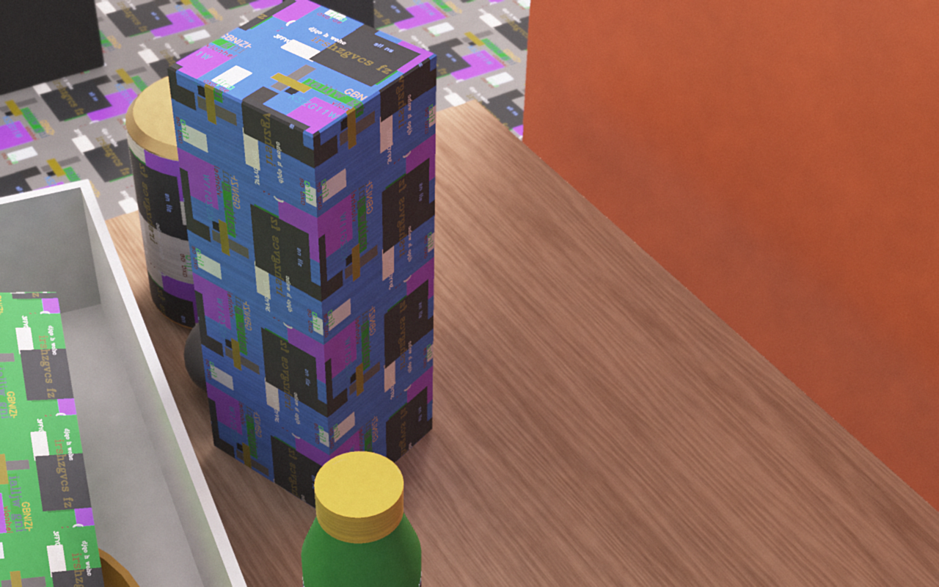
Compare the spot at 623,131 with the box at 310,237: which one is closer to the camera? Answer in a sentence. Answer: The nearer to the camera, of the spot at 623,131 and the box at 310,237, is the box at 310,237.
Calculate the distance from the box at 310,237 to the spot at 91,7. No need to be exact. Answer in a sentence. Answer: A string stretched from the box at 310,237 to the spot at 91,7 would measure 2.10 m.
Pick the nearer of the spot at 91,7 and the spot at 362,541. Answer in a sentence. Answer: Comparing the spot at 91,7 and the spot at 362,541, the smaller distance from the camera belongs to the spot at 362,541.
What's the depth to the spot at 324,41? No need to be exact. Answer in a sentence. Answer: In this image, the depth of the spot at 324,41 is roughly 0.56 m.
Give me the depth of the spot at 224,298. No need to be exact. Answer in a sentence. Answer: The camera's distance to the spot at 224,298 comes out to 0.61 m.
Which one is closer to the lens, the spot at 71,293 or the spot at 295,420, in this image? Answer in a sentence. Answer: Between the spot at 295,420 and the spot at 71,293, the nearer to the camera turns out to be the spot at 295,420.
